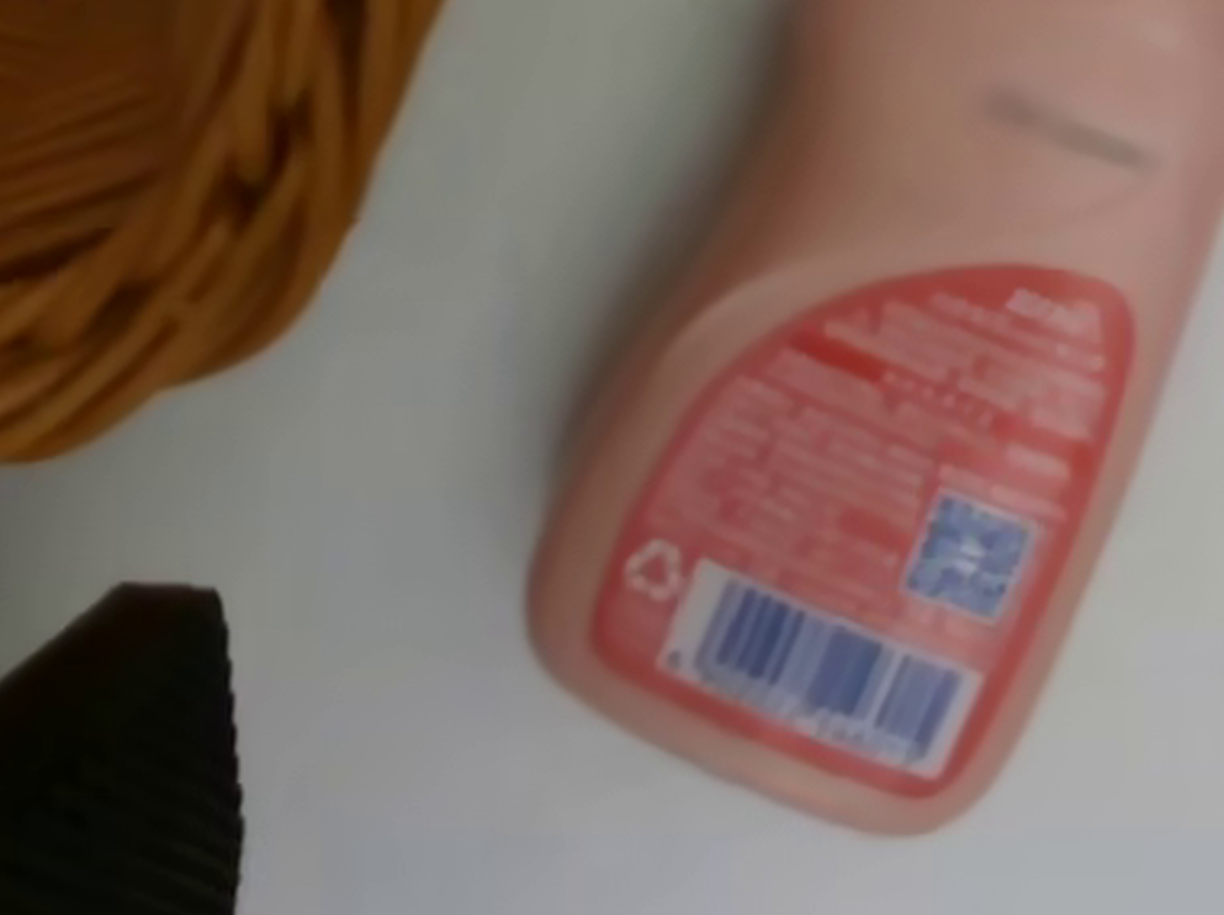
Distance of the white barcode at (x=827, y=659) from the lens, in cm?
about 18.3 cm
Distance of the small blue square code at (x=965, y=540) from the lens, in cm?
about 18.2 cm
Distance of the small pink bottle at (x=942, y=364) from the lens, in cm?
about 18.0 cm
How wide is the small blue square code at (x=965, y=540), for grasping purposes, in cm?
about 1.0 cm
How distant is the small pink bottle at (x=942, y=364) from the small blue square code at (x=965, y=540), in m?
about 0.017 m
